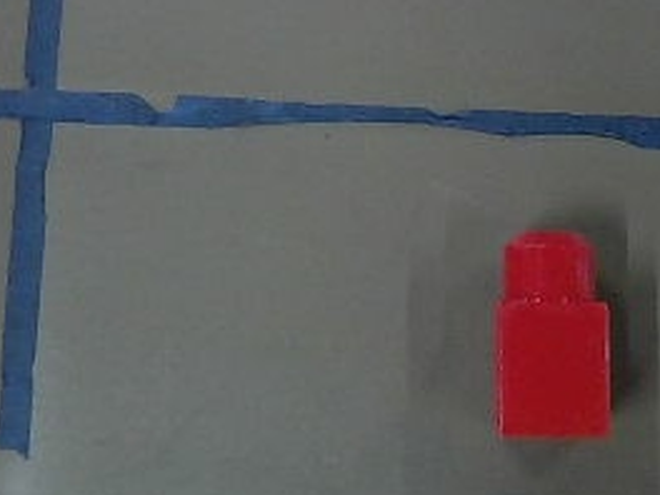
Operator: I want to know how far pixel (536, 476) is from the camera.
Robot: 34.5 cm
Operator: What distance separates pixel (166, 411) from the camera?
Robot: 35.5 cm
Operator: Can you tell how far pixel (561, 228) is from the camera?
Robot: 34.7 cm
Operator: So how far away from us is pixel (208, 161) in this picture?
Robot: 35.8 cm
Operator: Camera-to-pixel (403, 416) range?
Robot: 34.9 cm
Operator: At what distance from the camera does pixel (466, 338) appear?
Robot: 34.8 cm
Operator: Pixel (203, 83) closer than 23 cm to the lens?
Robot: no
